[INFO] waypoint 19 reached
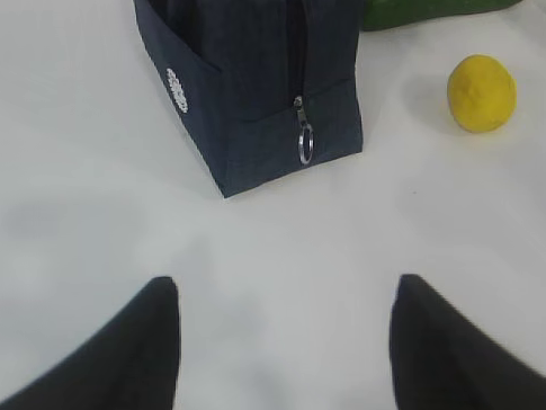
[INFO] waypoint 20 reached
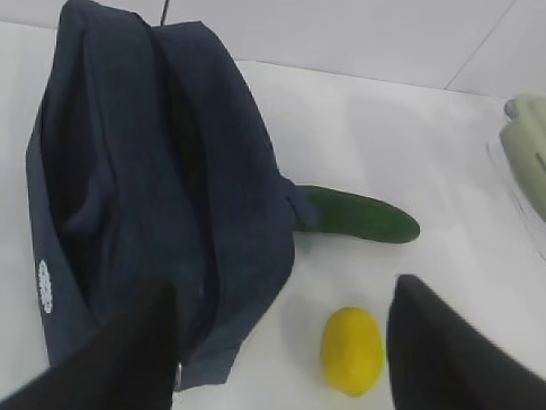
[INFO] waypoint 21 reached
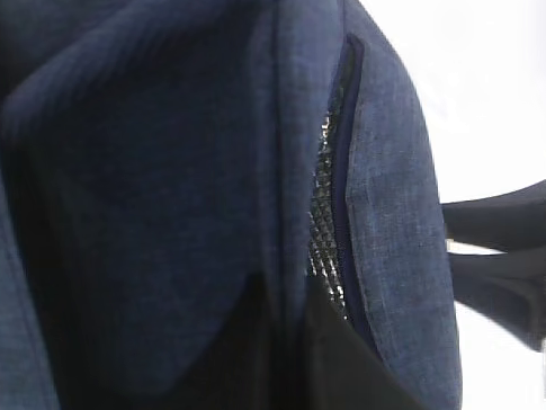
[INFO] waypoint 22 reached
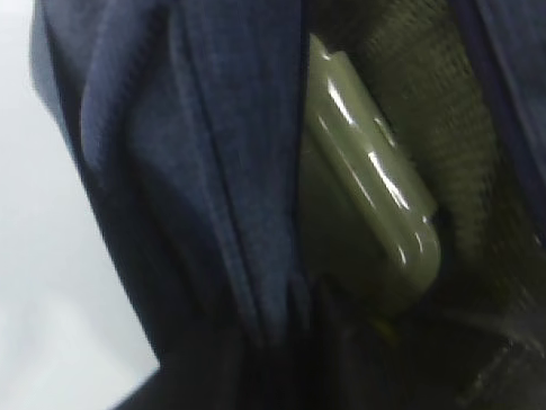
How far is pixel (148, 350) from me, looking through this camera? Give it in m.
About 0.266 meters
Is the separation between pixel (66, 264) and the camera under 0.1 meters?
No
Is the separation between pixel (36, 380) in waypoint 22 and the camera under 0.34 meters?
Yes
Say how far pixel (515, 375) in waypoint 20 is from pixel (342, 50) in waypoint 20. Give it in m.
About 0.625 meters
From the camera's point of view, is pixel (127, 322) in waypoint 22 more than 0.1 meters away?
Yes
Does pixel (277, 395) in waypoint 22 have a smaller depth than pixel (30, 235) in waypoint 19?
Yes
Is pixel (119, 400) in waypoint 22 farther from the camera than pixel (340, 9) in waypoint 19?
No
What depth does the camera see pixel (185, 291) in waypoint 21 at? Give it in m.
About 0.119 meters
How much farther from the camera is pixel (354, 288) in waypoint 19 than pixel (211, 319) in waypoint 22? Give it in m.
0.269 meters
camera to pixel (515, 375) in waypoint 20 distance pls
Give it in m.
About 0.081 meters
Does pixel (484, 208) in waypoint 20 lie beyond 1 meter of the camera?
No
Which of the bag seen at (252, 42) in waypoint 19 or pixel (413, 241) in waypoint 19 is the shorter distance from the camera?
The bag seen at (252, 42) in waypoint 19
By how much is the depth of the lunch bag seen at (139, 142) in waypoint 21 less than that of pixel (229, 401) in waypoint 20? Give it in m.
0.294 meters
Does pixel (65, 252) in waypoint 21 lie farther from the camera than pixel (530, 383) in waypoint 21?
No
